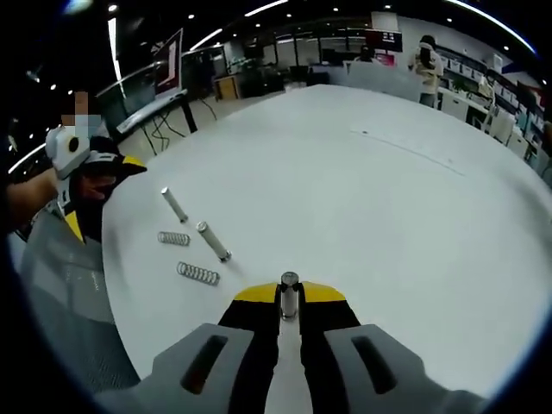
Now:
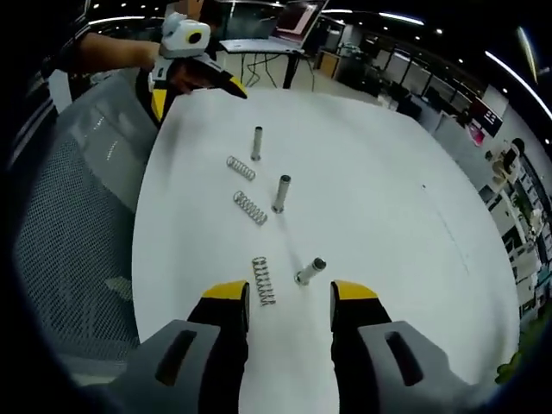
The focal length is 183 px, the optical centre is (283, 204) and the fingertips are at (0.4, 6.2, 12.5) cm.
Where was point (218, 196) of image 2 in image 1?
[167, 276]
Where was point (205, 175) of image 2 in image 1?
[149, 264]
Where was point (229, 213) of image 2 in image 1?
[183, 288]
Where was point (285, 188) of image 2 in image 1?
[211, 236]
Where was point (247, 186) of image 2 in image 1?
[187, 252]
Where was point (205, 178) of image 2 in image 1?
[150, 267]
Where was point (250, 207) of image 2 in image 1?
[197, 272]
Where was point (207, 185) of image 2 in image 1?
[154, 272]
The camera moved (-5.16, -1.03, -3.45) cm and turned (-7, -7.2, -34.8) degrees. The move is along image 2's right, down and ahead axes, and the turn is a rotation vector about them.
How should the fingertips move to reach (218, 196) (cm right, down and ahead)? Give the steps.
In image 1: (167, 276)
Lens distortion: too large to triangulate
Estimated depth ≈ 23.6 cm
Right of the camera ≈ -8.7 cm
Down from the camera ≈ -1.1 cm
From the fingertips = (right, down, depth) − fingertips = (-8.7, -1.1, 23.6) − (0.4, 6.2, 12.5) = (-9.1, -7.3, 11.1) cm
Between the fingers? no
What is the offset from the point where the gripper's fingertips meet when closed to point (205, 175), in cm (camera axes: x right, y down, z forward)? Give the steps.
In image 1: (149, 264)
Lens distortion: too large to triangulate
Estimated depth ≈ 25.4 cm
Right of the camera ≈ -11.6 cm
Down from the camera ≈ -4.3 cm
From the fingertips = (right, down, depth) − fingertips = (-11.6, -4.3, 25.4) − (0.4, 6.2, 12.5) = (-12.0, -10.5, 12.9) cm
Between the fingers? no
